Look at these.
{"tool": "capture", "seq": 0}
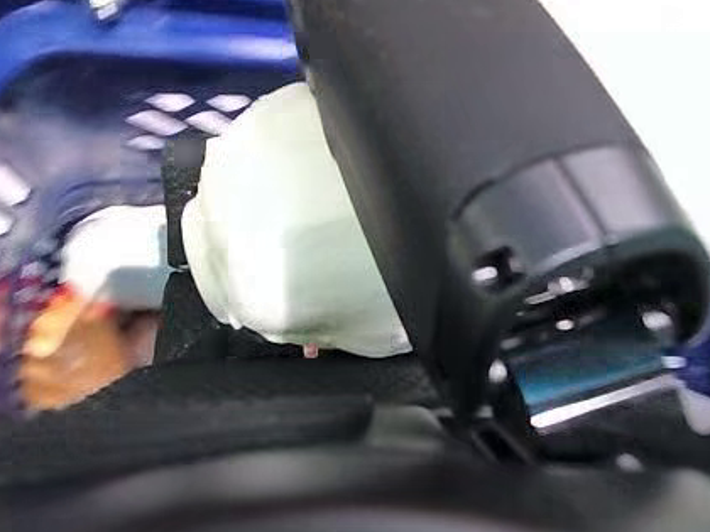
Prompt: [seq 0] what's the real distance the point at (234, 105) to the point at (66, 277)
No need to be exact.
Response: Straight line: 183 millimetres.

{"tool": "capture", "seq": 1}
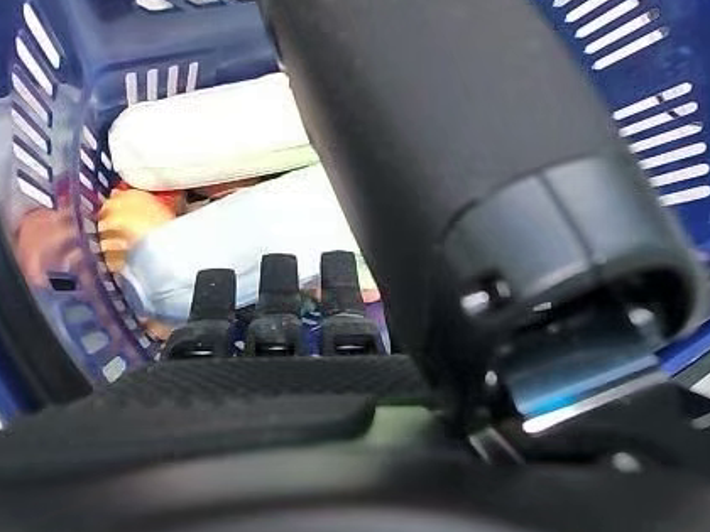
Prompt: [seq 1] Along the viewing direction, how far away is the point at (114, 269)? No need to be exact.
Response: Maybe 338 millimetres.

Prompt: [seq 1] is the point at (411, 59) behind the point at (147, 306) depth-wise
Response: no

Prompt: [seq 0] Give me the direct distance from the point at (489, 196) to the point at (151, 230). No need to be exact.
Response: 329 millimetres or so.

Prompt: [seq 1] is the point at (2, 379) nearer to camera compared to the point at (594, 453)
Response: no

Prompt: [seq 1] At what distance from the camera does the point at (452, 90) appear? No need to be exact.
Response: Approximately 59 millimetres.

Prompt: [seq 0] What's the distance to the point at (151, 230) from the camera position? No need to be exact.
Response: 344 millimetres from the camera.

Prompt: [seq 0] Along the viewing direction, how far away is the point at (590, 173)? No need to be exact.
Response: 54 millimetres, roughly.

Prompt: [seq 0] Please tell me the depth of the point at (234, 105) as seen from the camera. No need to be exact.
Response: Around 239 millimetres.

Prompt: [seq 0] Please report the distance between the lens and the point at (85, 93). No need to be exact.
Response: Roughly 201 millimetres from the viewpoint.

